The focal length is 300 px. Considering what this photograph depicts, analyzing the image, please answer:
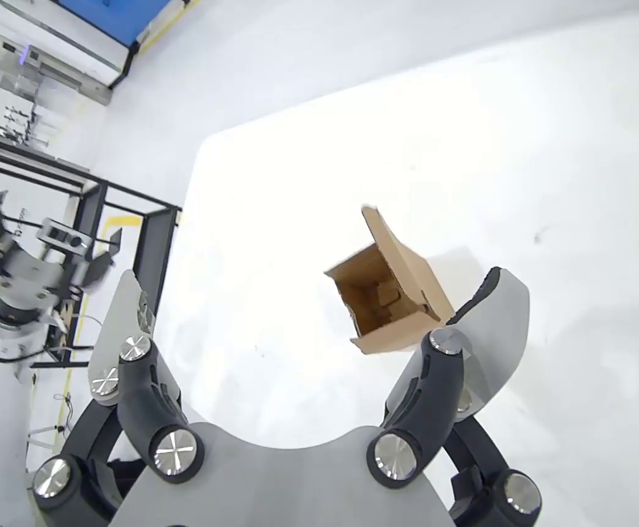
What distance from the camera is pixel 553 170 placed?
290 mm

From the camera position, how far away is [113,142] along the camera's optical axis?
9.229 feet

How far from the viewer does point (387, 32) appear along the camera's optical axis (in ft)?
4.112

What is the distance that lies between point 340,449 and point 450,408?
2.6cm

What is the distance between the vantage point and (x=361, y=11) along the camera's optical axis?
135.8 centimetres

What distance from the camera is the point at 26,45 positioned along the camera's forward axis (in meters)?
2.399

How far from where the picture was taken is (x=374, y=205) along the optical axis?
15.89 inches

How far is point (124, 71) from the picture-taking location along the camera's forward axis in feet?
9.685

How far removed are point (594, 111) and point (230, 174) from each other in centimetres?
57.6

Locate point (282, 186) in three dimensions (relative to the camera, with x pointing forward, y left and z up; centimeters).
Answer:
(51.6, 7.3, 13.4)

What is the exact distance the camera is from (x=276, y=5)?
1.779 meters

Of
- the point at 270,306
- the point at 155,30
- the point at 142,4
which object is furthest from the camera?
the point at 155,30

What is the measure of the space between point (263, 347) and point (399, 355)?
0.225 m

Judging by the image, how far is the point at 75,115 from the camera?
315.2 cm

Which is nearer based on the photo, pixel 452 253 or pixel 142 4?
pixel 452 253

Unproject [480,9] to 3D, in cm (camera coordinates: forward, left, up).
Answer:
(104.2, -60.3, 94.6)

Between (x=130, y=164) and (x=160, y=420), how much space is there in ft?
10.187

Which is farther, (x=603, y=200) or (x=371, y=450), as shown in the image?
(x=603, y=200)

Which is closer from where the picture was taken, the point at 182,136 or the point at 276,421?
the point at 276,421

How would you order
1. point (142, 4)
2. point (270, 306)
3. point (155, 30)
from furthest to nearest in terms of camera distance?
point (155, 30) > point (142, 4) > point (270, 306)

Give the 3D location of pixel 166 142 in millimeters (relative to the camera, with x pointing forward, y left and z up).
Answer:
(2200, 1225, 947)

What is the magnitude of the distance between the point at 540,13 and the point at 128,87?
3.672 m

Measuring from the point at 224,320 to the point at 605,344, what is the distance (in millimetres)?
513
